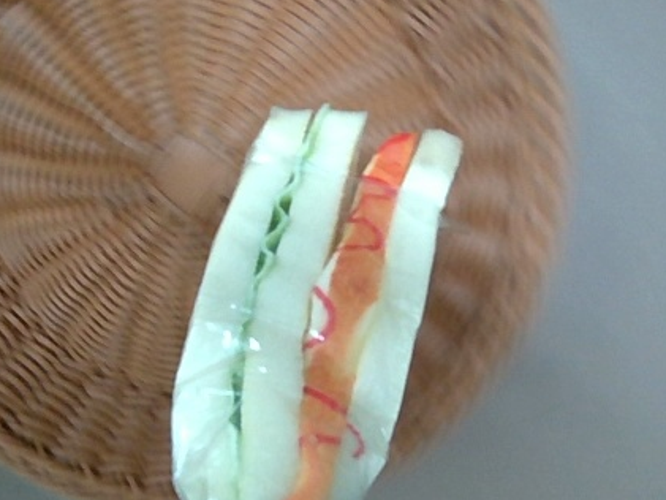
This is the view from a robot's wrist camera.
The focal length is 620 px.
How far is the reddish-brown wicker basket near column 52, row 178 from where the picture was taken? Answer in mm. About 277 millimeters.
The spot at column 397, row 432 is how far from the camera? Answer in mm. About 248 millimeters.
Report the depth value at the sandwich near column 312, row 366. Answer in mm. About 119 millimeters.
